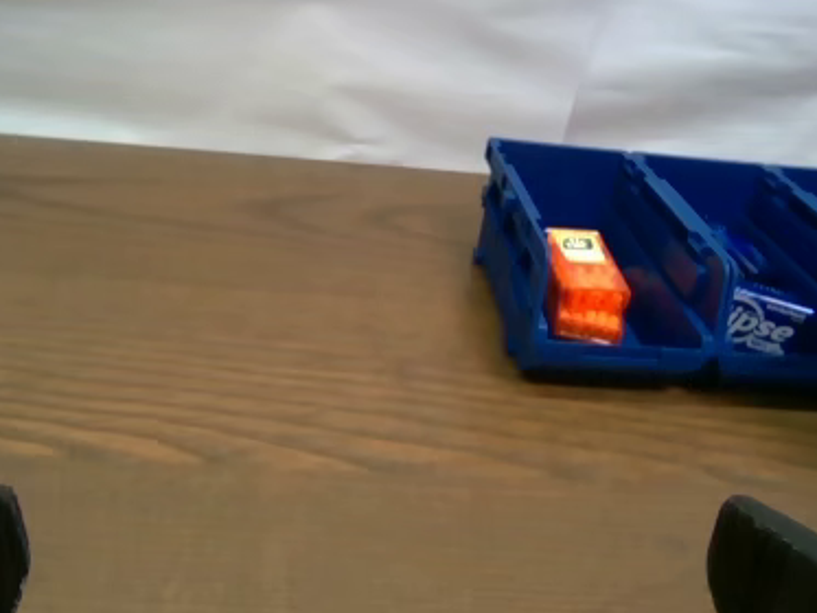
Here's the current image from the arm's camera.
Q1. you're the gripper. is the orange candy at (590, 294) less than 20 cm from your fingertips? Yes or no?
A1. no

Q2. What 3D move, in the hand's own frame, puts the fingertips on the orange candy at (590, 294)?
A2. 11.6 cm to the right / 11.5 cm down / 29.2 cm forward

